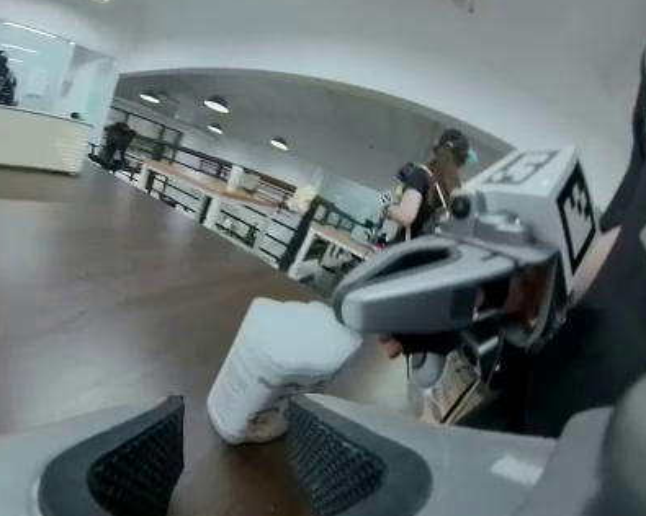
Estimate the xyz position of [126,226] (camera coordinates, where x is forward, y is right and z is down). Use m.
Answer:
(0.312, -0.308, -0.058)

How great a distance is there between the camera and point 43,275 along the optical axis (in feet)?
0.41

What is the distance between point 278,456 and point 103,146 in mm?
4402

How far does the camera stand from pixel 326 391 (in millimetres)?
215

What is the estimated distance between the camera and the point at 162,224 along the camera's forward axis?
39.7 centimetres

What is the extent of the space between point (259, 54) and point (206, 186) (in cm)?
210.1

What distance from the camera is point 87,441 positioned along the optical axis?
40 millimetres

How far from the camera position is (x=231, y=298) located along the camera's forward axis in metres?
0.28

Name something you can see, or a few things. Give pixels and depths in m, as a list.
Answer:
- tub (270, 366): 0.102 m

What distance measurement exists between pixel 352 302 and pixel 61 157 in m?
0.73

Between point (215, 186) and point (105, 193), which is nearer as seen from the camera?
point (105, 193)

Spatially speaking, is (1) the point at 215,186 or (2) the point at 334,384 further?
(1) the point at 215,186

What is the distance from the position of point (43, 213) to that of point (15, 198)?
0.08m

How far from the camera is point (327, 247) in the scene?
3607 mm

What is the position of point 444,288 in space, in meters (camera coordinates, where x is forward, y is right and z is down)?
(0.135, 0.065, 0.015)

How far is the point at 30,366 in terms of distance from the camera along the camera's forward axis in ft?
0.22

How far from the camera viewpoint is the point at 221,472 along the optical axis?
0.10 metres

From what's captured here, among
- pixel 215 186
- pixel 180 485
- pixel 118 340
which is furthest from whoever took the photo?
pixel 215 186
